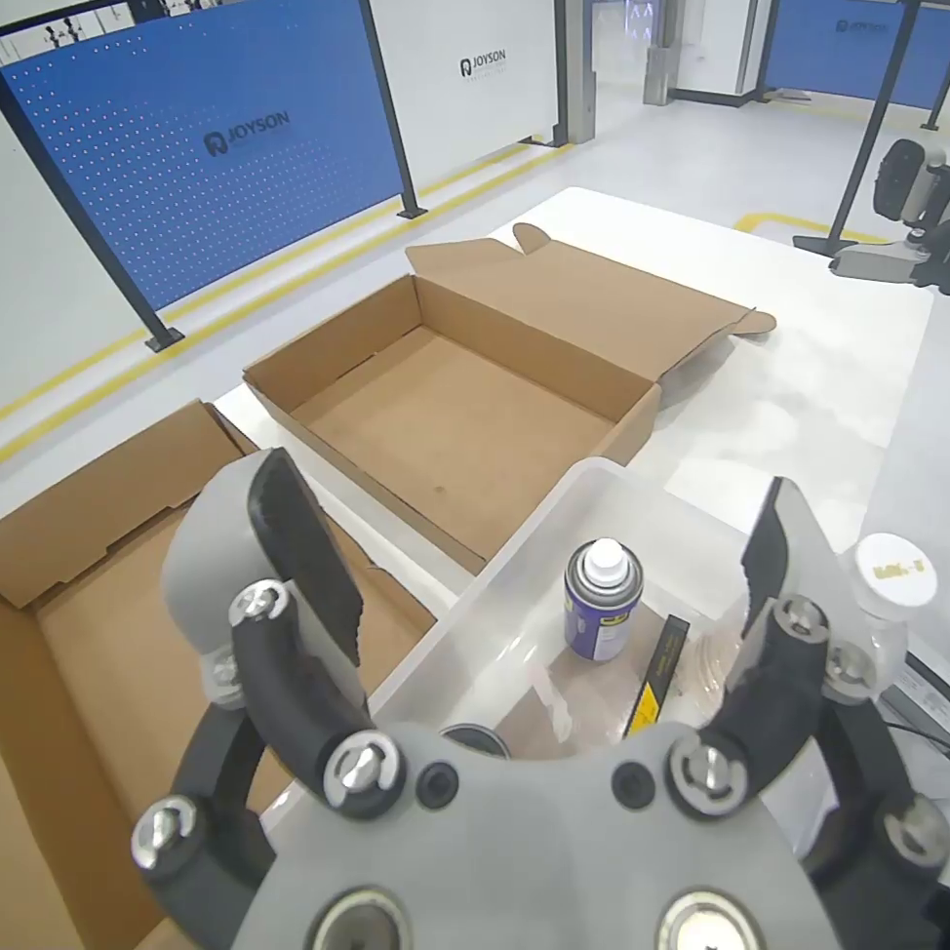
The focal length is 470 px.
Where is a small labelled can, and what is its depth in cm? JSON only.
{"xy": [603, 573], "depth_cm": 23.7}
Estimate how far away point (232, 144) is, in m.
1.890
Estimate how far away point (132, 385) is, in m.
1.780
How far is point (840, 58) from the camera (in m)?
3.346
